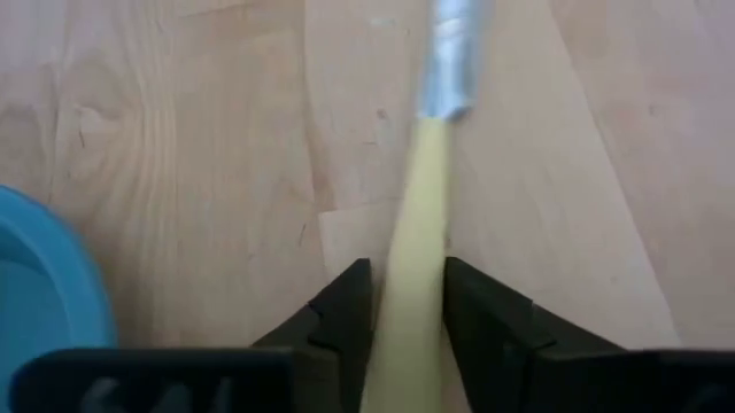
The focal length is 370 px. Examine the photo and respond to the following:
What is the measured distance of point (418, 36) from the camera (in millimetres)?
118

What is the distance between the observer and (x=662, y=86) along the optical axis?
0.350 ft

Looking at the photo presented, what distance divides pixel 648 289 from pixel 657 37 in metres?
0.077

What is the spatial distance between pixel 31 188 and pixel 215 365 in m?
0.128

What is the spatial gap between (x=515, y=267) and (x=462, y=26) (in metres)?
0.076

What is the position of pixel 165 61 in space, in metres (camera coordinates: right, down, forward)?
(-0.070, -0.051, 0.127)

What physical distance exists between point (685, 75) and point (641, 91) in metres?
0.013

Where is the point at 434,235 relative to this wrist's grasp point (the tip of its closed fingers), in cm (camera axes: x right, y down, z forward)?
(0.7, -1.1, -1.1)

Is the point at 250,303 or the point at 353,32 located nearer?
the point at 250,303

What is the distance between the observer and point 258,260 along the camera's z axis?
0.101m

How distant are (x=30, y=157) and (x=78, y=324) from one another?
7.7 centimetres

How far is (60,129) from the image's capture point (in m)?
0.124

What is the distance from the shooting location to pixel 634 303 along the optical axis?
9.0cm

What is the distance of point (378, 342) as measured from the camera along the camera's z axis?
94 millimetres

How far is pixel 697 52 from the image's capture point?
0.109 m

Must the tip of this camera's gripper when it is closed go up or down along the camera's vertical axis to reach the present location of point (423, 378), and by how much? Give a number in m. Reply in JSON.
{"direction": "down", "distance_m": 0.023}

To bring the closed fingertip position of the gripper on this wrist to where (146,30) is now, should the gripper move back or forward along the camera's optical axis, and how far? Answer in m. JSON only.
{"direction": "forward", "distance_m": 0.023}

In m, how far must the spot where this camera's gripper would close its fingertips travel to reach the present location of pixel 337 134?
0.045

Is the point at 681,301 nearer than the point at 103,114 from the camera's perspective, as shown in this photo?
Yes

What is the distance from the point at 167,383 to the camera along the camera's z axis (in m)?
0.036

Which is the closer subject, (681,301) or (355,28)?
(681,301)

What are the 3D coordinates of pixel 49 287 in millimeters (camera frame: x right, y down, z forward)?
(-90, 22, 104)

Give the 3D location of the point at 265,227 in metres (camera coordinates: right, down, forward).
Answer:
(-0.029, 0.005, 0.105)

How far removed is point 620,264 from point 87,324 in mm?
125

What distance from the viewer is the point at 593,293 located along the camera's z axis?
91mm
